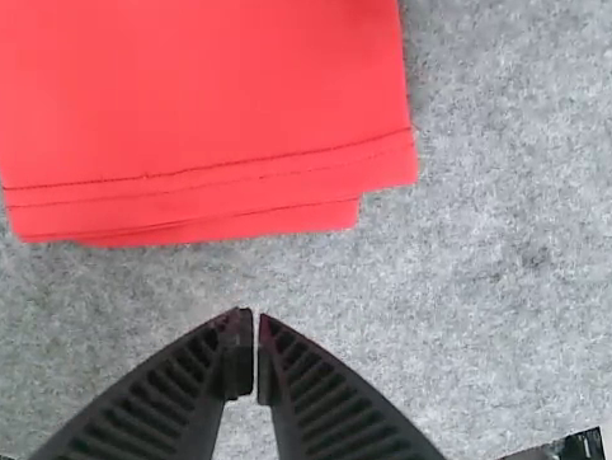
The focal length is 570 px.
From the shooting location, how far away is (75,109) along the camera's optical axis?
19.7 cm

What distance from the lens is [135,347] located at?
25.5 cm

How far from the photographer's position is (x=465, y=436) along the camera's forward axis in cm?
29.2

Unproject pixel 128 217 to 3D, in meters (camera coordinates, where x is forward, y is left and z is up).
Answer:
(0.207, 0.065, 0.004)

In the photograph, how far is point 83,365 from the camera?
254mm

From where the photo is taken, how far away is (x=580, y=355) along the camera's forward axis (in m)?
0.287

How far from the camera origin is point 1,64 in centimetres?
19.3

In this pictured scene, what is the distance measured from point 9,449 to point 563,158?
0.281m

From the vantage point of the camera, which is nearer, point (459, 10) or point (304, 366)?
point (304, 366)

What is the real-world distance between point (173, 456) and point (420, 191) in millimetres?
186

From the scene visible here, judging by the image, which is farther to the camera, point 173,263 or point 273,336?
point 173,263

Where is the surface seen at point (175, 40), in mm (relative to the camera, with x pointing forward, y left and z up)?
(194, 44, 64)

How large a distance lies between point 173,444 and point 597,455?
1367 millimetres

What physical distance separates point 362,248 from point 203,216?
3.13 inches

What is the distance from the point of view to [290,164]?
20.8 cm

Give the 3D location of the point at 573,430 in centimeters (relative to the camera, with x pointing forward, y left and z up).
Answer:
(29.9, -13.8, -10.3)

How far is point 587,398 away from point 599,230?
0.089 metres

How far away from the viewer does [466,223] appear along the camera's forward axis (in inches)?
10.20

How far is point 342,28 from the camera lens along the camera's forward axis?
0.197 m

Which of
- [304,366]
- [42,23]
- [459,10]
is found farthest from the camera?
[459,10]

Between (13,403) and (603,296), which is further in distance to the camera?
(603,296)

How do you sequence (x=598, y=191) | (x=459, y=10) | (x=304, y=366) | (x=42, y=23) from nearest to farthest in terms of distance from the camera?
(x=304, y=366), (x=42, y=23), (x=459, y=10), (x=598, y=191)

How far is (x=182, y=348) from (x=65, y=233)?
0.115 m
